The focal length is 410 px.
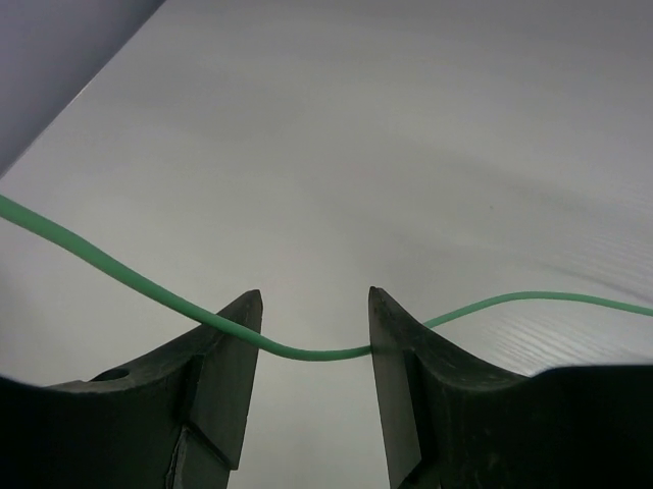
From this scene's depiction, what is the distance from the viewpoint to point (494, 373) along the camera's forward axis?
0.072m

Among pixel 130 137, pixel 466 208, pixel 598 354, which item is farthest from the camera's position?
pixel 130 137

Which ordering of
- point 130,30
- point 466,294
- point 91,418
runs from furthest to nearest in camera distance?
point 130,30 → point 466,294 → point 91,418

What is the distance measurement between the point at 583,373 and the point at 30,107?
0.725 meters

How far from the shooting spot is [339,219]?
1.081 feet

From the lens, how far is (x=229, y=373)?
0.102m

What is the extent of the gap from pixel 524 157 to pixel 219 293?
0.863ft

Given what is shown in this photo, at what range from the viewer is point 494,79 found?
347mm

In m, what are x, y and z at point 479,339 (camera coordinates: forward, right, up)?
(0.257, 0.096, -0.059)

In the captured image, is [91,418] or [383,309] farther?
[383,309]

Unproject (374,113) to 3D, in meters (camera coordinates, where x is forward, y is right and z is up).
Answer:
(0.370, 0.043, 0.123)

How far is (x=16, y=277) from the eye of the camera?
41.5cm

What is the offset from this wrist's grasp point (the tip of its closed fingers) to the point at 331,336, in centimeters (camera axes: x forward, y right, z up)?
(13.8, 0.7, -4.4)

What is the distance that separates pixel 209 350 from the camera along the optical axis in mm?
89

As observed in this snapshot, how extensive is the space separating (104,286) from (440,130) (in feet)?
1.094

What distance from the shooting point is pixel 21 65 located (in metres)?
0.541

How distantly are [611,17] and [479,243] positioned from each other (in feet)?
0.795

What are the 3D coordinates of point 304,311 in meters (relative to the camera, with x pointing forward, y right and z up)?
(0.302, -0.018, -0.048)

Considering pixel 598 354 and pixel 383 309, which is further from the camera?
pixel 598 354

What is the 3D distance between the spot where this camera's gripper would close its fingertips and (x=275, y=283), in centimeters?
17.5

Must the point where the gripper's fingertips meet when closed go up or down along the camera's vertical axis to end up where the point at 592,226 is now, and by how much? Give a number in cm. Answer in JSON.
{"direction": "up", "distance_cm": 3.3}

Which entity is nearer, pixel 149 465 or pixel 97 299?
pixel 149 465

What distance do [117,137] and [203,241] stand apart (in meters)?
0.218

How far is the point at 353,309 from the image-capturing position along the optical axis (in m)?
0.291

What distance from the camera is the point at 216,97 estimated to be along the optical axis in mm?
451

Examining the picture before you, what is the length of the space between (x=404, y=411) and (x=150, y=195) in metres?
0.393

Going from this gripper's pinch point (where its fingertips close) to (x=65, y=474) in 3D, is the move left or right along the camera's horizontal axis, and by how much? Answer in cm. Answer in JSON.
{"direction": "left", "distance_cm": 2.5}
